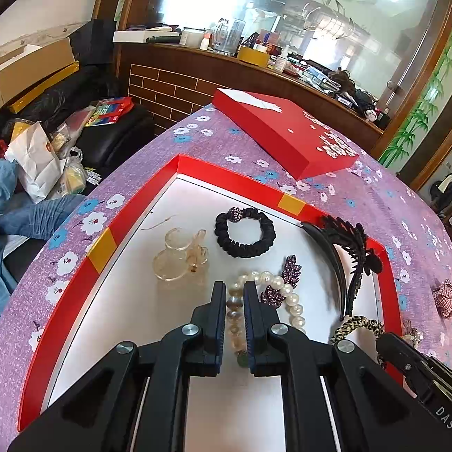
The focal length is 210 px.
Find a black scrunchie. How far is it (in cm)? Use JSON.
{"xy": [234, 248], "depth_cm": 17.1}
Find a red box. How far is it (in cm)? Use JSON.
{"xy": [303, 145], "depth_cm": 29.0}
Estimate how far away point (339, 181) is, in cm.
34.3
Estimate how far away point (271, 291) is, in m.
0.147
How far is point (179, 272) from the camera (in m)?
0.137
